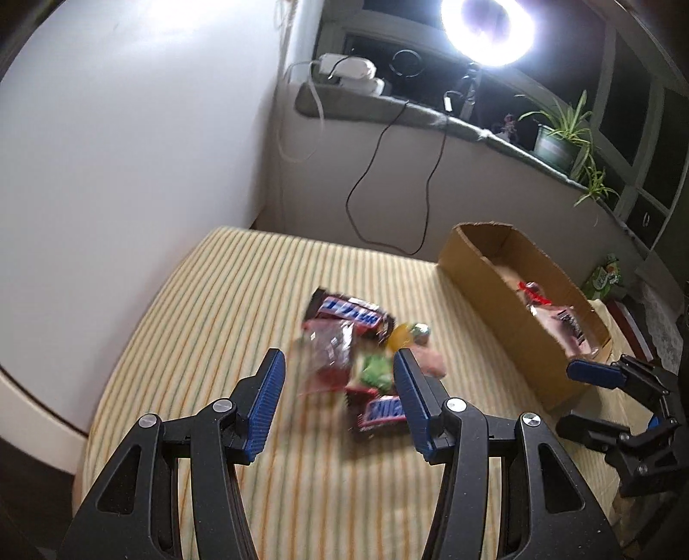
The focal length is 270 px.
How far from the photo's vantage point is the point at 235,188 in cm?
41.8

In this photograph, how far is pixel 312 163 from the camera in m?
0.55

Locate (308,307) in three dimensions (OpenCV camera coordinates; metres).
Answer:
(-0.029, 0.020, 0.241)

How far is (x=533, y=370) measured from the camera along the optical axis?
8.44 inches

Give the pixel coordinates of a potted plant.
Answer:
(555, 142)

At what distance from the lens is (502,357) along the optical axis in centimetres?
24.4

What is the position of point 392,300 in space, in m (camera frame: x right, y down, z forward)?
(0.057, 0.015, 0.279)

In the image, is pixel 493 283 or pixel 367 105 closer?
pixel 493 283

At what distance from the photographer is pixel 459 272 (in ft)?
1.00

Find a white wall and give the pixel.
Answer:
(129, 150)

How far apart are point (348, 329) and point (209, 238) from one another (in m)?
0.21

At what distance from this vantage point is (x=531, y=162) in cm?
48.4

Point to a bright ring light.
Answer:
(488,26)

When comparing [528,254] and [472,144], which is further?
[472,144]

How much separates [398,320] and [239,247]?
0.20 metres

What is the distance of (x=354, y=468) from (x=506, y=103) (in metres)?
1.53

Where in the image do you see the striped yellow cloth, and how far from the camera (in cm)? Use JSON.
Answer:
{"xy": [224, 328], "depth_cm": 21.4}

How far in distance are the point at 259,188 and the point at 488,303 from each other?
506 mm

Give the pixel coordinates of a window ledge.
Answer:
(388, 107)

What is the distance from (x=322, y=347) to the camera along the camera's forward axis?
0.613 feet

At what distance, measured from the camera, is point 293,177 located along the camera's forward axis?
0.57 m

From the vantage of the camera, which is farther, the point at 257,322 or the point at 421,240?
the point at 421,240
